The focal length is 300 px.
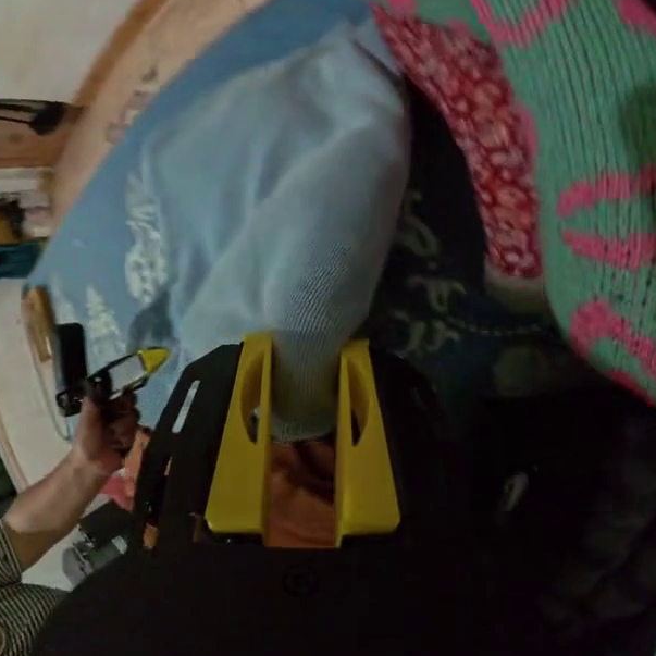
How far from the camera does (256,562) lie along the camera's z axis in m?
0.044

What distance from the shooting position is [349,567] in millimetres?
45

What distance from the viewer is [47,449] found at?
245.0cm

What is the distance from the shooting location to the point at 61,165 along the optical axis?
218.2 cm
